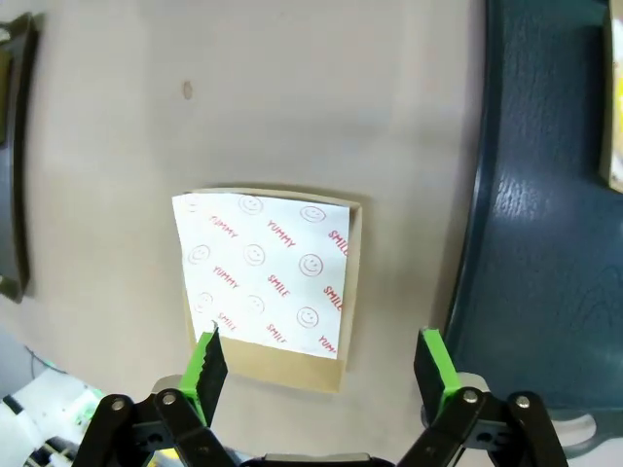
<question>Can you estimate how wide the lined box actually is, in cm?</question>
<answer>about 13.4 cm</answer>
